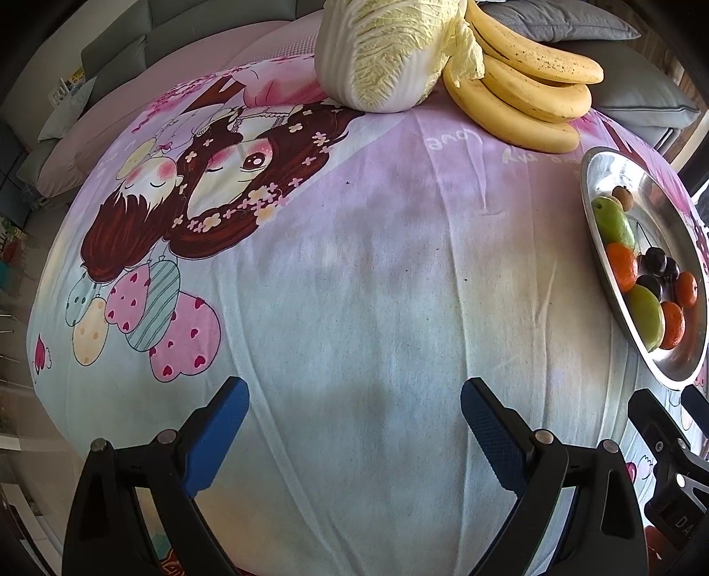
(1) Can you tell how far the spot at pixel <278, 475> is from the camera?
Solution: 5.0in.
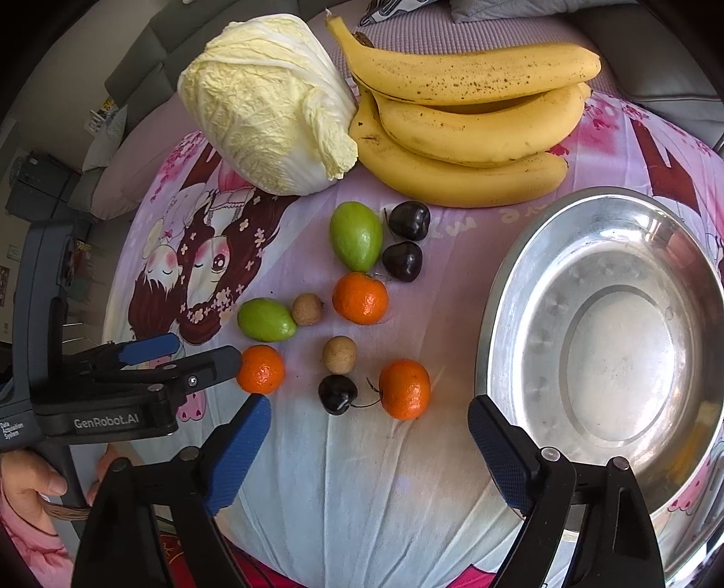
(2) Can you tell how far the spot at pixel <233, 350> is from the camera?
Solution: 5.7in.
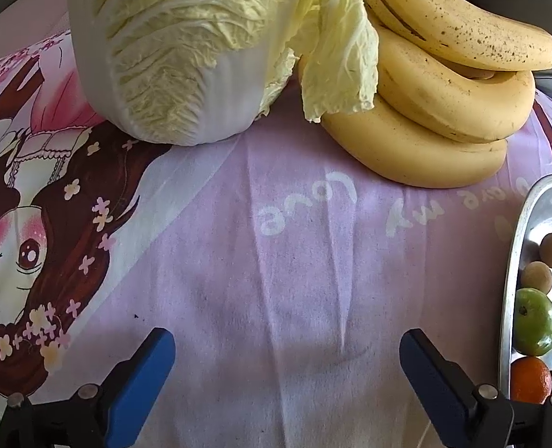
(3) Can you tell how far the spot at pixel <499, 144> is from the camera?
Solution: 6.0in.
